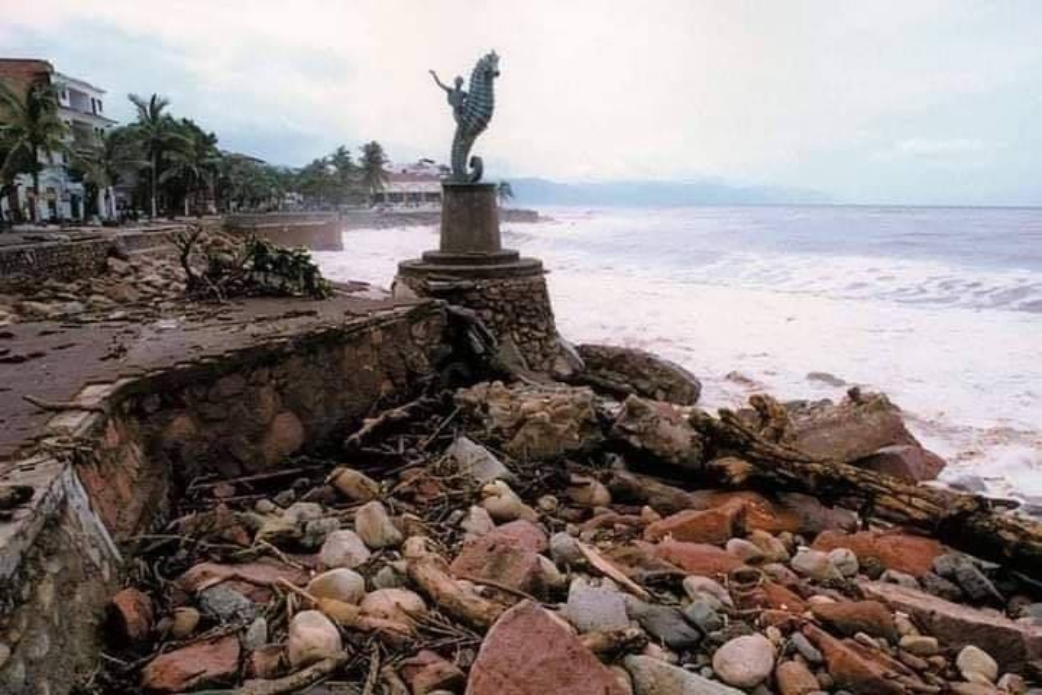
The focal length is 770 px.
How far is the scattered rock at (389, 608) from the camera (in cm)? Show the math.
Opposite edges: (362, 599), (427, 612)
Real size ≈ 25.0 cm
Apparent size = √((427 − 362)² + (612 − 599)²) = 66 px
Depth = focal length × real size ÷ apparent size = 770 × 25.0 ÷ 66 = 291.7 cm
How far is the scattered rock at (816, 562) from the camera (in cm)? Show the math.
Opposite edges: (790, 561), (841, 574)
Real size ≈ 27.1 cm
Apparent size = √((841 − 790)² + (574 − 561)²) = 53 px
Depth = focal length × real size ÷ apparent size = 770 × 27.1 ÷ 53 = 393.7 cm
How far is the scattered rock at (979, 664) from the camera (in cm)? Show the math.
Opposite edges: (955, 664), (997, 664)
Real size ≈ 17.3 cm
Apparent size = 997 − 955 = 42 px
Depth = focal length × real size ÷ apparent size = 770 × 17.3 ÷ 42 = 317.2 cm
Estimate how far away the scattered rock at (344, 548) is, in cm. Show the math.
Opposite edges: (317, 554), (370, 554)
Real size ≈ 23.8 cm
Apparent size = 370 − 317 = 53 px
Depth = focal length × real size ÷ apparent size = 770 × 23.8 ÷ 53 = 345.8 cm
